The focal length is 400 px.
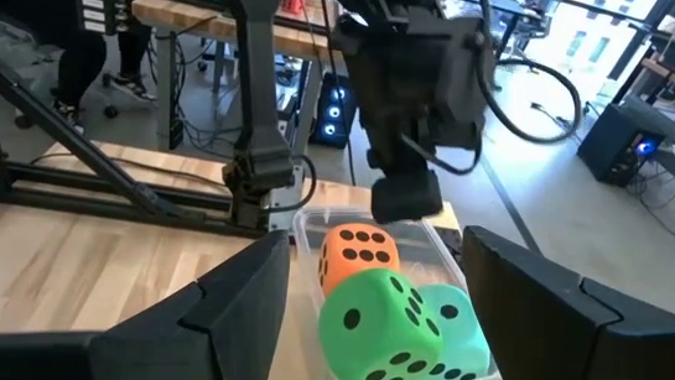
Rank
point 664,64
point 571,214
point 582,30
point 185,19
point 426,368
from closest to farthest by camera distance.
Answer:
point 426,368 < point 185,19 < point 571,214 < point 664,64 < point 582,30

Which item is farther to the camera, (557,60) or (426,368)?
(557,60)

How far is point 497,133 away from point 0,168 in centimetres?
336.9

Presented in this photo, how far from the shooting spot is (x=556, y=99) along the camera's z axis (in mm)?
4228

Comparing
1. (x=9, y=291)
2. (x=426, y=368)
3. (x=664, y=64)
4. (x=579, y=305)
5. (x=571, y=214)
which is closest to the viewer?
(x=579, y=305)

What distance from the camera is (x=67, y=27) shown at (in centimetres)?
164.7

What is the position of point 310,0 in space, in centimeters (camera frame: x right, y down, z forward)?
(-10.2, -71.8, 150.8)

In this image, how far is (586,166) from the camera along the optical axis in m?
3.19

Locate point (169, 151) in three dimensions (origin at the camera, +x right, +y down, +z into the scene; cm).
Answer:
(-73.5, -16.9, 176.8)

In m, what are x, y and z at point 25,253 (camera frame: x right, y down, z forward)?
(-0.411, 0.083, 0.536)

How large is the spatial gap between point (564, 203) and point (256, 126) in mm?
2693

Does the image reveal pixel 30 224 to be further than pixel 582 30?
No

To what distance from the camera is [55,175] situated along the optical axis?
628 mm

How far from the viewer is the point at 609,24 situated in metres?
4.26

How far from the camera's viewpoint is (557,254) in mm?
2211

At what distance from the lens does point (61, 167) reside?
0.65 m

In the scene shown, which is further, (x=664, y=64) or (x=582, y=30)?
(x=582, y=30)

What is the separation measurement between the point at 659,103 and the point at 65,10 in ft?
13.30

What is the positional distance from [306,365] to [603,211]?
2887 mm

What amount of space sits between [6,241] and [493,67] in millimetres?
629

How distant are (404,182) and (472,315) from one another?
15.1 cm

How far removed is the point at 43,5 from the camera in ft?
5.22

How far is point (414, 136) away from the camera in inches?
14.04
